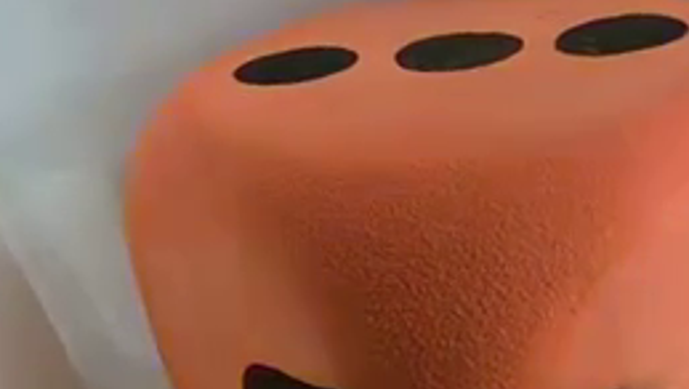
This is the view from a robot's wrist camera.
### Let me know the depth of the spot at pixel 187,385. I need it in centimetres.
The depth is 11.6 cm.

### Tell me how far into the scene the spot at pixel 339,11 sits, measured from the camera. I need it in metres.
Somewhere near 0.142 m.

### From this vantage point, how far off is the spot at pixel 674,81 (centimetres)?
9.5 cm, roughly.

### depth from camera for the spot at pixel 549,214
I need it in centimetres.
8.2 cm or so.

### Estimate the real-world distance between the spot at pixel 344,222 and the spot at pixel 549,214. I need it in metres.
It comes to 0.020 m.

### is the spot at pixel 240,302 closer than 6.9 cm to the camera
Nope

